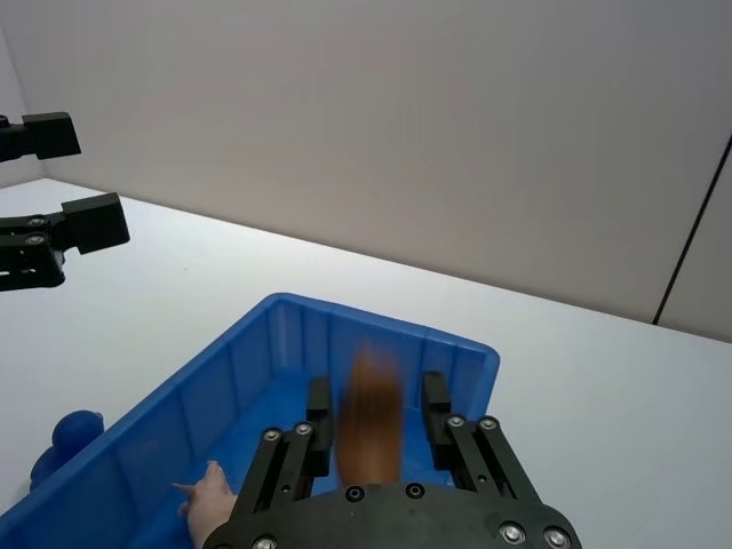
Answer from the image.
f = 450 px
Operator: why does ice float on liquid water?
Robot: Ice is less dense than liquid water because water expands as it freezes.
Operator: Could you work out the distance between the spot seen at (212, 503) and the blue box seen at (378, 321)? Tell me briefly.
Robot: Just about 15.4 cm.
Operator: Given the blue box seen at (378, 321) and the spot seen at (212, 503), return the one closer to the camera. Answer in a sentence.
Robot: The spot seen at (212, 503) is in front.
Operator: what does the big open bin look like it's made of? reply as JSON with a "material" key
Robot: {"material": "plastic"}
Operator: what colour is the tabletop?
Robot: The tabletop is white.
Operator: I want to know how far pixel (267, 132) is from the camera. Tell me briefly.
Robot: Roughly 56.4 cm from the viewpoint.
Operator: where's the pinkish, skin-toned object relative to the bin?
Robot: inside the bin
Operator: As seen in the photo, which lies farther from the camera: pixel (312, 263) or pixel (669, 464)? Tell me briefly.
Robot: Looks like pixel (312, 263).
